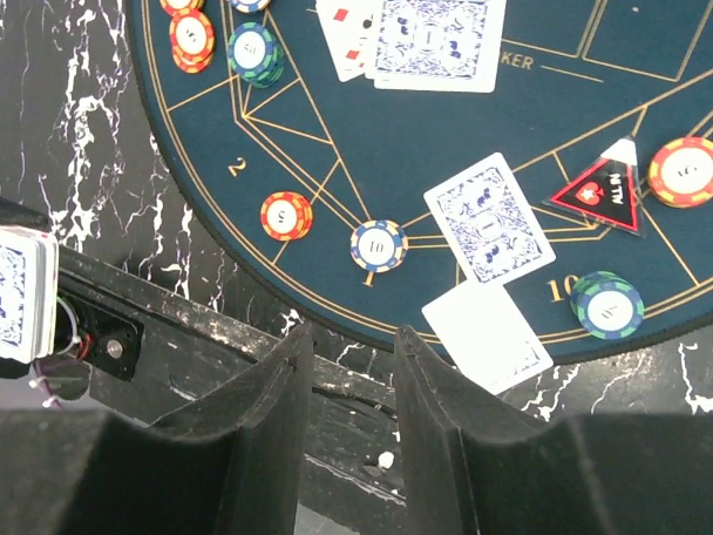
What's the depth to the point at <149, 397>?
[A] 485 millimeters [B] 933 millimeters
[A]
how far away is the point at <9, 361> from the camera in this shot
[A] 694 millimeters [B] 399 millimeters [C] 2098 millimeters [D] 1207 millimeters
[B]
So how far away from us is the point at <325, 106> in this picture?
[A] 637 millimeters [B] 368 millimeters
[B]
